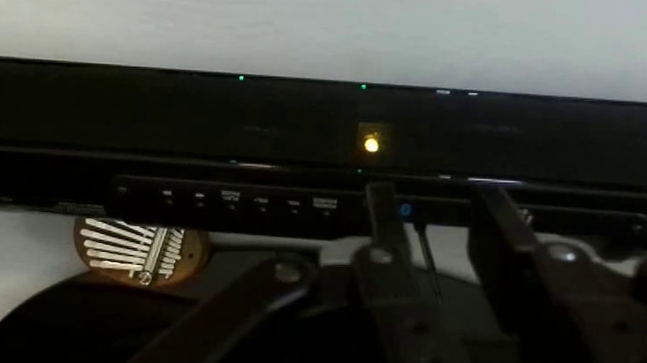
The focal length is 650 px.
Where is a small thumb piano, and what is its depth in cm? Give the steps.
Location: (140, 253)
Opposite edges: (74, 245), (204, 263)
Size in the image = √((204 - 74)² + (263 - 245)²) = 131 px
Real size ≈ 6.8 cm
Distance from the camera = focal length · real size / size in the image = 650 · 6.8 / 131 = 33.7 cm
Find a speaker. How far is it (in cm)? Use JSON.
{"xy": [87, 102], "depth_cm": 28.6}
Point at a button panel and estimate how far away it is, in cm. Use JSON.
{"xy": [245, 200], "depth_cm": 26.5}
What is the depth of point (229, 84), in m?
0.297
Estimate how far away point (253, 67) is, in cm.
34.2
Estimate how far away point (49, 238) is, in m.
0.365
